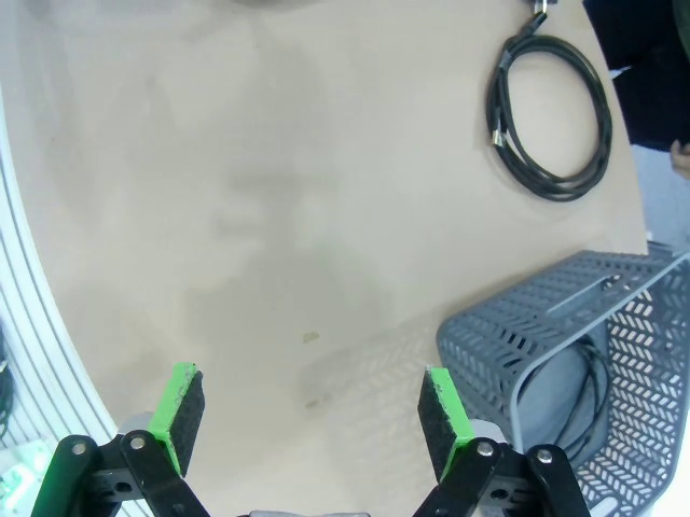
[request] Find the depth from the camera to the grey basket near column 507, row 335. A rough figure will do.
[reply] 253 millimetres
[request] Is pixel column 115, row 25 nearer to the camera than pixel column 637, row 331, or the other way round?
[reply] pixel column 115, row 25
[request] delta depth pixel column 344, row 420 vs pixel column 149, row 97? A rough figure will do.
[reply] 69 millimetres
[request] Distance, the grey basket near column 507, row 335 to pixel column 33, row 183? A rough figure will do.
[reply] 378 millimetres
